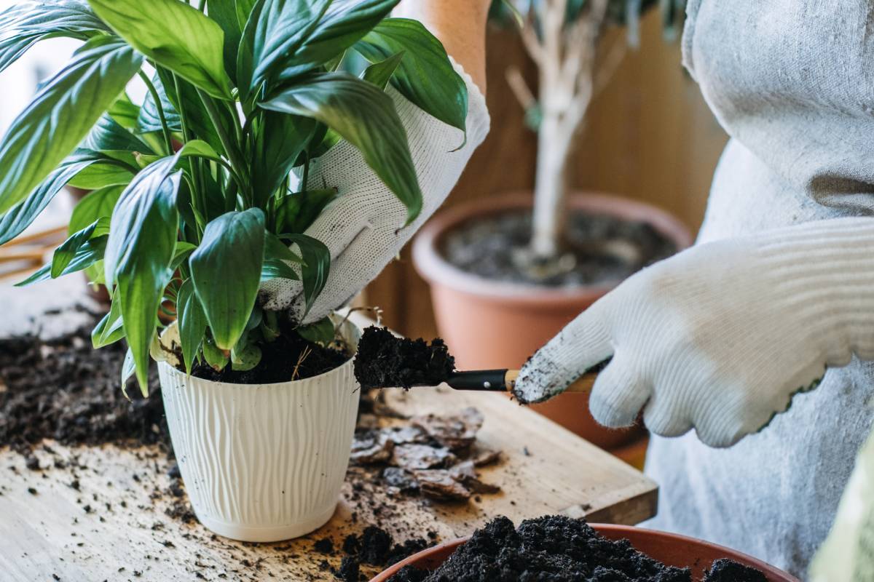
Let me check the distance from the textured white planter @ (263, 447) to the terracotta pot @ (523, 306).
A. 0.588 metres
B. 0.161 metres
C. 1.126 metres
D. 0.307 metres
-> A. 0.588 metres
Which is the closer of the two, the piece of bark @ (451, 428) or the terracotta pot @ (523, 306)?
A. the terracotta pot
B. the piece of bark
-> B. the piece of bark
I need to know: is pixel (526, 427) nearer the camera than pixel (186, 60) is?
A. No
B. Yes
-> A. No
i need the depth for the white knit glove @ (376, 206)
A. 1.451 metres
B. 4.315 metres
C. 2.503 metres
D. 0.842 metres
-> D. 0.842 metres
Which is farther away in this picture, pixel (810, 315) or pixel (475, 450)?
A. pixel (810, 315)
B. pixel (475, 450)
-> B. pixel (475, 450)
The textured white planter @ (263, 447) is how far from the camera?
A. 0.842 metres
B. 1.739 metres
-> A. 0.842 metres
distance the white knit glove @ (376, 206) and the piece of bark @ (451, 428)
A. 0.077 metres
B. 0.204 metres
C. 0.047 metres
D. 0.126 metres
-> B. 0.204 metres
